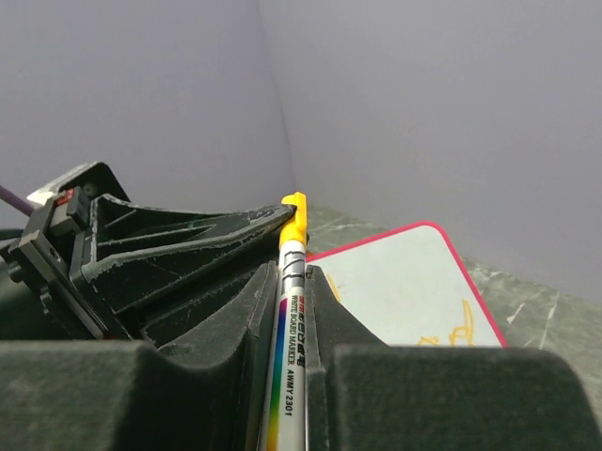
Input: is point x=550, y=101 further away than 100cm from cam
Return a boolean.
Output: False
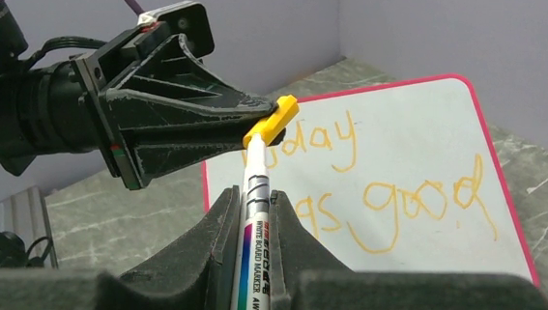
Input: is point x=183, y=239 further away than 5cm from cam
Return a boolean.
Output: True
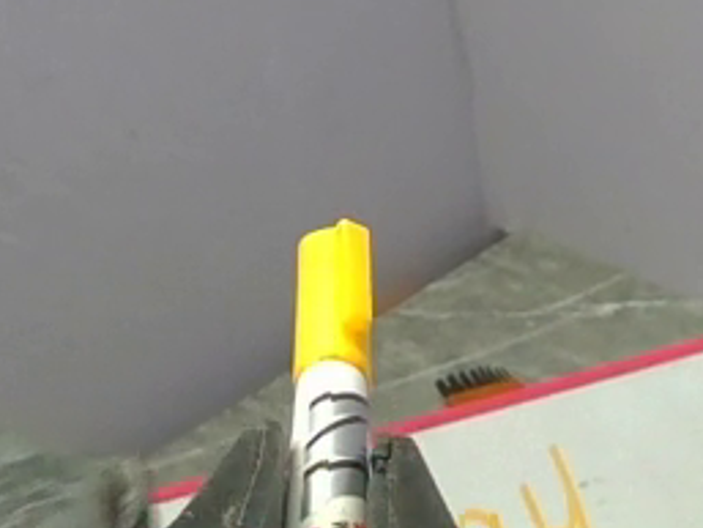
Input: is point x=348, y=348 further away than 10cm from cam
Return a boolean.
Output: True
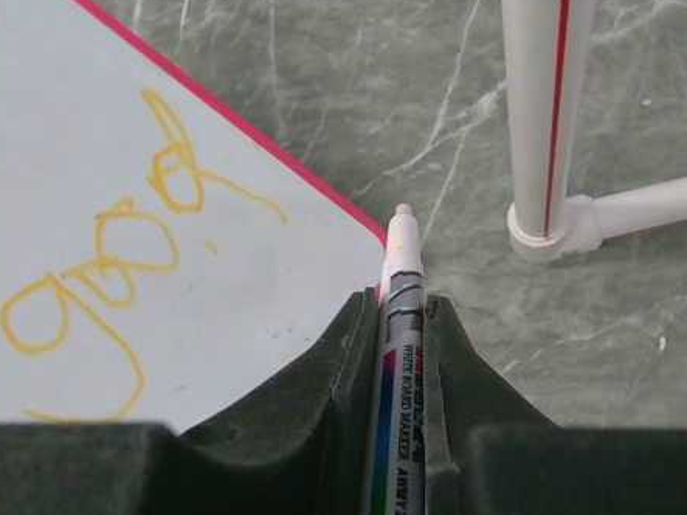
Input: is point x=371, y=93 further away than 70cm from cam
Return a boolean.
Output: False
